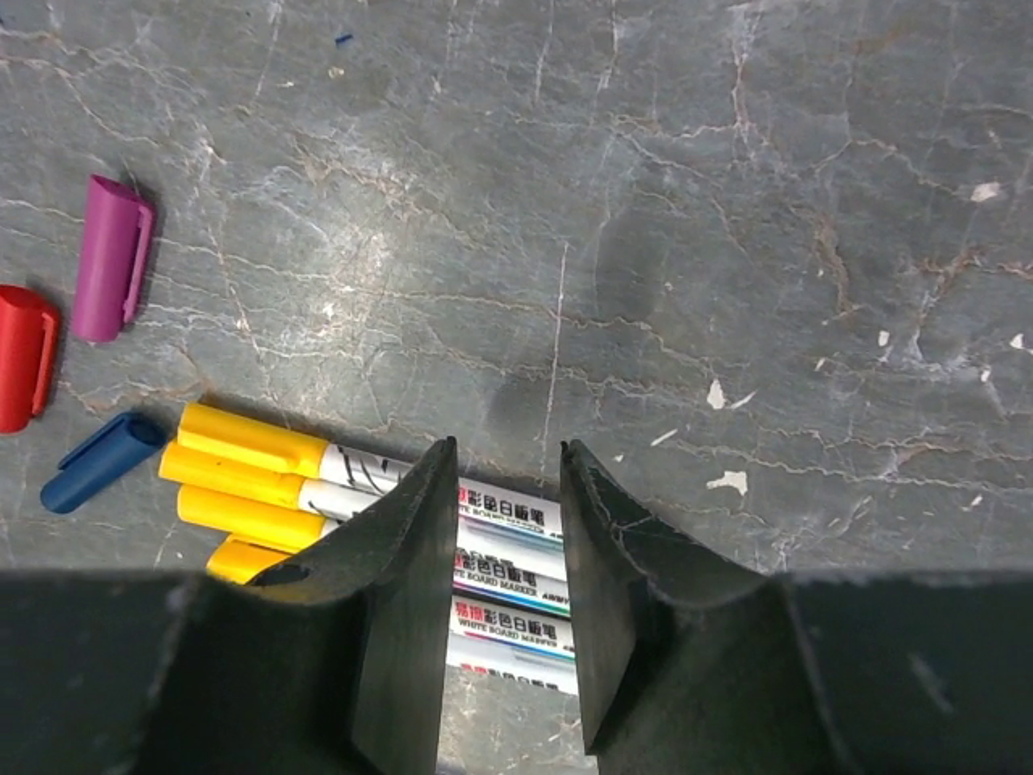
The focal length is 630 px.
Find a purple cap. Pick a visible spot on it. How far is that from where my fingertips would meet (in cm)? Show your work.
Where the fingertips would meet: pixel (508, 460), depth: about 14.9 cm
Purple cap: pixel (120, 218), depth: about 15.4 cm
Forward = object depth - fingertip depth = 15.4 - 14.9 = 0.5 cm
Right of the fingertips: about -9.6 cm
Down from the fingertips: about -5.9 cm
Distance = sqrt(forward^2 + right^2 + down^2) = sqrt(0.5^2 + (-9.6)^2 + (-5.9)^2) = 11.3 cm
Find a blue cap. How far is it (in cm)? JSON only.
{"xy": [131, 436], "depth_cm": 17.1}
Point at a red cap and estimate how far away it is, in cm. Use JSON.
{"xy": [29, 322], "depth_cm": 16.5}
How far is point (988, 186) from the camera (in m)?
0.143
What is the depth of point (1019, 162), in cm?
14.1
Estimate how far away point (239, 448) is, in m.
0.167
